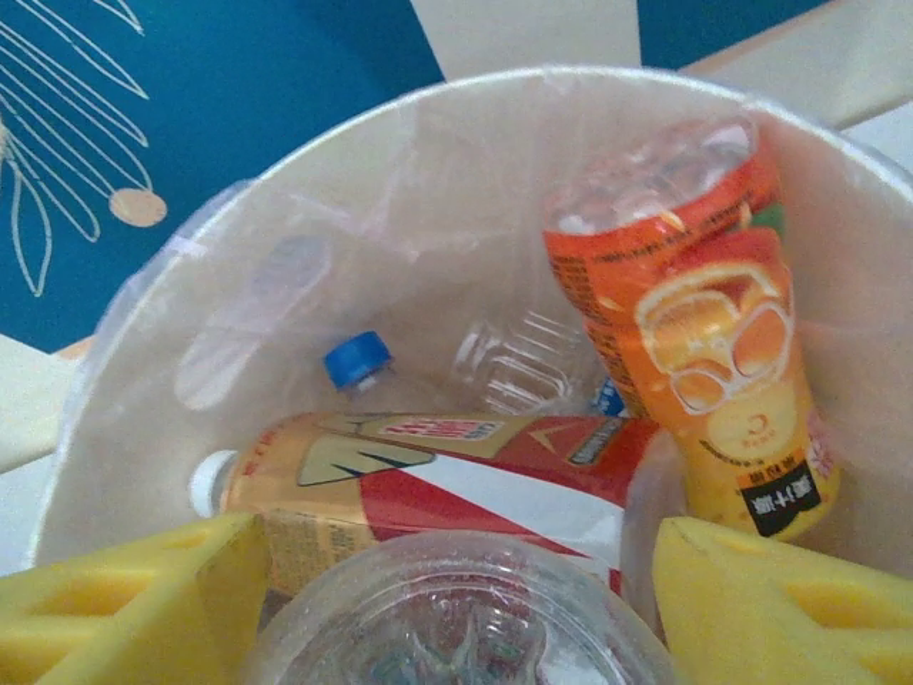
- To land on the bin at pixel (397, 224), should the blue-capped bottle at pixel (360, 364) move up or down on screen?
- up
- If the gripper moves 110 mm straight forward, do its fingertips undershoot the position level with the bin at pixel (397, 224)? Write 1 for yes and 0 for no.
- 1
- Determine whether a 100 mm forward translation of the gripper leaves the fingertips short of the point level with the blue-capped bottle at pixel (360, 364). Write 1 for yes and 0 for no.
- 1
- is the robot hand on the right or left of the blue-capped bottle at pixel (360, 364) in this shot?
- right
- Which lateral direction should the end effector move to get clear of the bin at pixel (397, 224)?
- right
